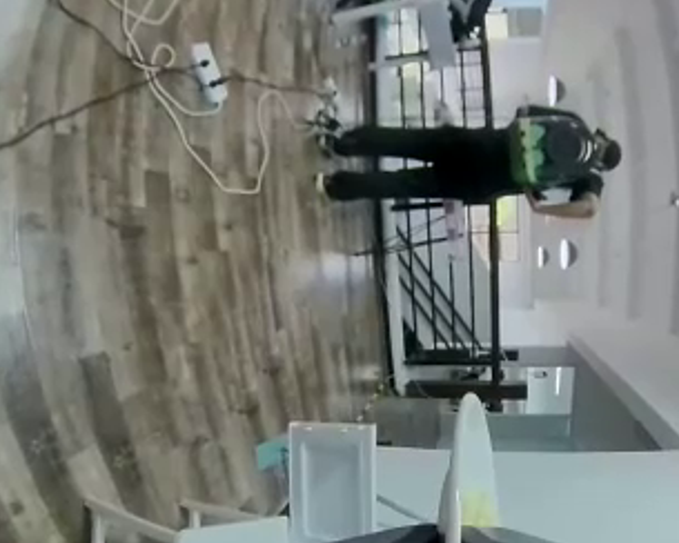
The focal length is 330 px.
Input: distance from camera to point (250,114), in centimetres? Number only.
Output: 158.6
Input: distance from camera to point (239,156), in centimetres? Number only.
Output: 151.9
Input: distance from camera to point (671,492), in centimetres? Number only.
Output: 82.7
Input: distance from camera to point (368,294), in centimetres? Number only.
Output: 276.1
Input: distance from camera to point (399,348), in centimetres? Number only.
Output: 302.5
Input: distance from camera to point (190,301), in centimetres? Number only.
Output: 121.2
